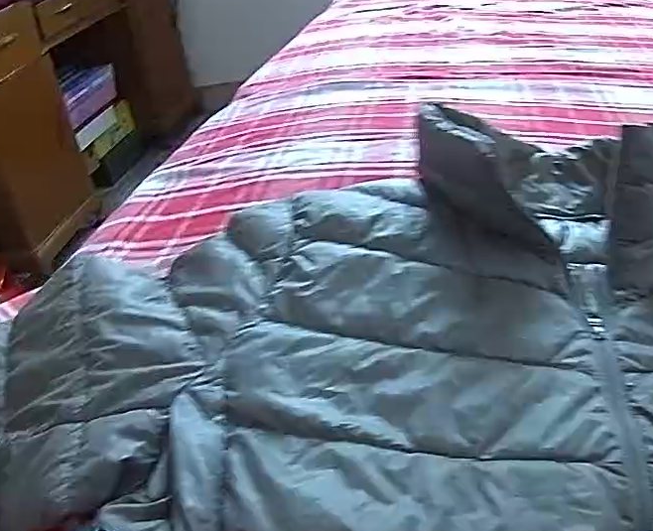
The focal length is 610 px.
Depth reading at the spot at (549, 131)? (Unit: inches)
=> 20.9
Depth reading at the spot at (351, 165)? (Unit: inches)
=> 20.2
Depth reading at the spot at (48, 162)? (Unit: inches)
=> 61.0
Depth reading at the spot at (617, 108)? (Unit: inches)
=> 22.3
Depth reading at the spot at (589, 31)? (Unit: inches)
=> 32.4
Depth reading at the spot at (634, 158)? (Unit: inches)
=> 12.8
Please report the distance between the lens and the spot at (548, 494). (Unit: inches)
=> 8.3
